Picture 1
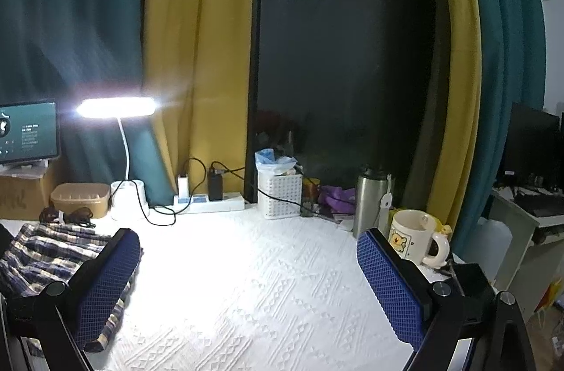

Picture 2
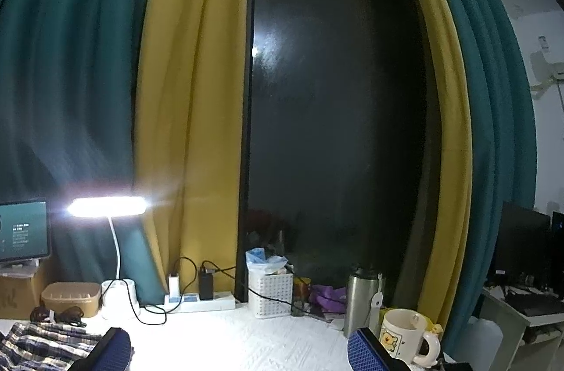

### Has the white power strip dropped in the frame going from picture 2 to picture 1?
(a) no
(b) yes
(a)

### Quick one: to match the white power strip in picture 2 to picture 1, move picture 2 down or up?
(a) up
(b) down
(a)

